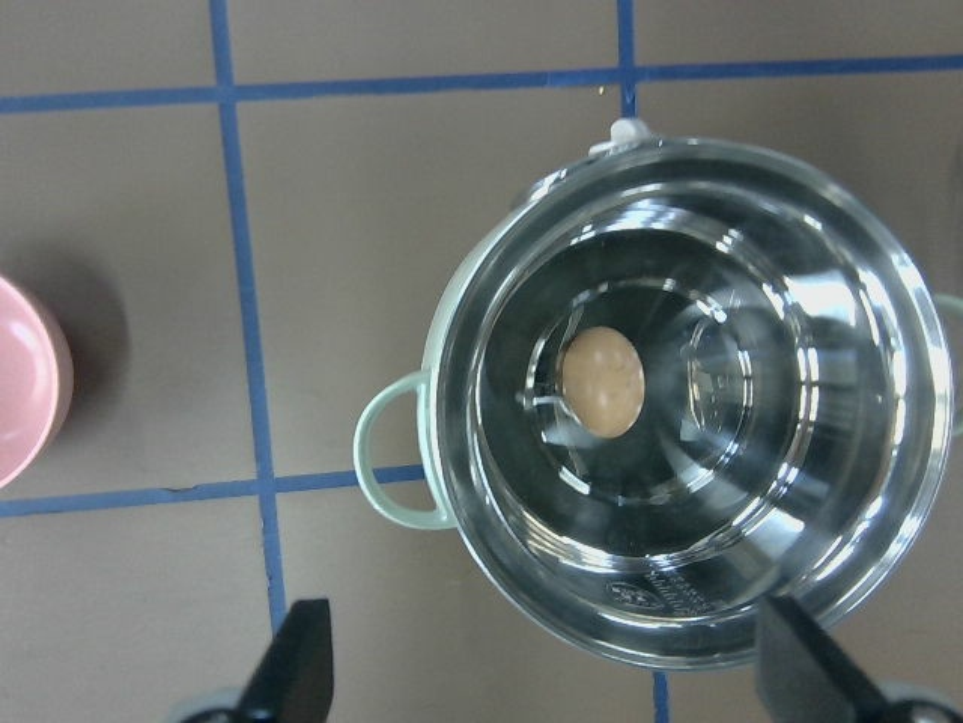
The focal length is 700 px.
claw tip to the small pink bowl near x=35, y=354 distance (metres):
0.367
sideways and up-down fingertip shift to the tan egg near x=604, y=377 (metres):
right by 0.053 and up by 0.026
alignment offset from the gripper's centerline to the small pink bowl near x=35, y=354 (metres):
left by 0.271 and up by 0.037
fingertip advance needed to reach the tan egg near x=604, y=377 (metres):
0.227
